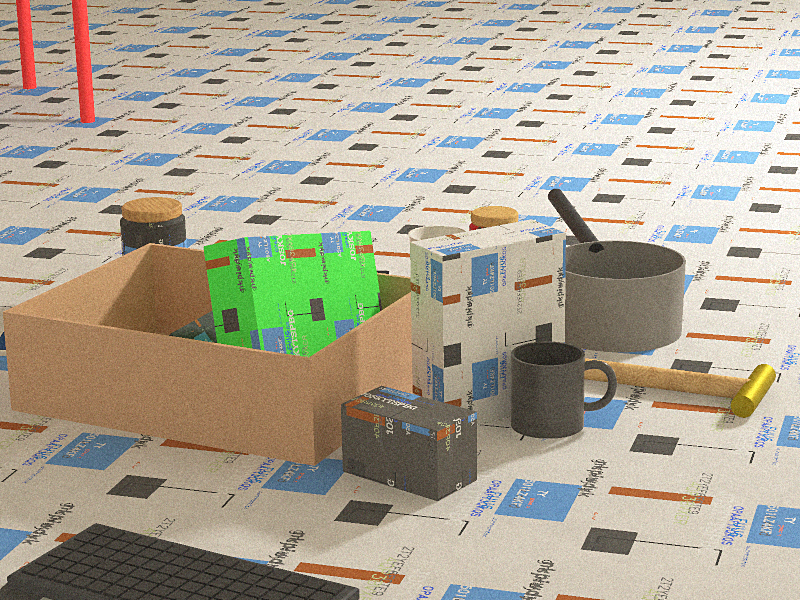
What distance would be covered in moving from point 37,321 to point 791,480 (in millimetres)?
846

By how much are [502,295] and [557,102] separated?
169.8 cm

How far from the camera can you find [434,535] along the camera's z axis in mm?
1810

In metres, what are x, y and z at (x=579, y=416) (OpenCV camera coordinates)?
(0.198, 0.128, 2.049)

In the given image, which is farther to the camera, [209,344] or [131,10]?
[131,10]

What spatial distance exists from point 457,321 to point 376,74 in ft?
6.679

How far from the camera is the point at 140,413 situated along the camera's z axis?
2065 millimetres

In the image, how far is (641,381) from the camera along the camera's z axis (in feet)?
7.119

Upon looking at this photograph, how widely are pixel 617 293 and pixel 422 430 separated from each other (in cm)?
48.8

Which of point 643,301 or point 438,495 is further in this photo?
point 643,301

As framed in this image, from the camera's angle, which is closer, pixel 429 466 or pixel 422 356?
pixel 429 466

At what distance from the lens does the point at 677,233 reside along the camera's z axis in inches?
109.96

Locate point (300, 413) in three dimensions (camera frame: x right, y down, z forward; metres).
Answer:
(-0.105, 0.120, 1.968)

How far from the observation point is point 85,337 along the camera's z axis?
2069 millimetres

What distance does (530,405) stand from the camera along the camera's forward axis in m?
2.033

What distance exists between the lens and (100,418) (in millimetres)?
2093

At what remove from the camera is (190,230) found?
2.858 meters
